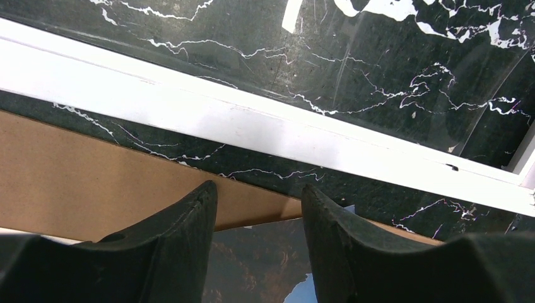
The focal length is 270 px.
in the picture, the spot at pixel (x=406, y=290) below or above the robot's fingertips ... Below.
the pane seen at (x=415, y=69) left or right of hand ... Right.
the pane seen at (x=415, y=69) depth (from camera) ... 6.2 inches.
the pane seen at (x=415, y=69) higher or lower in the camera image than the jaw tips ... Higher.
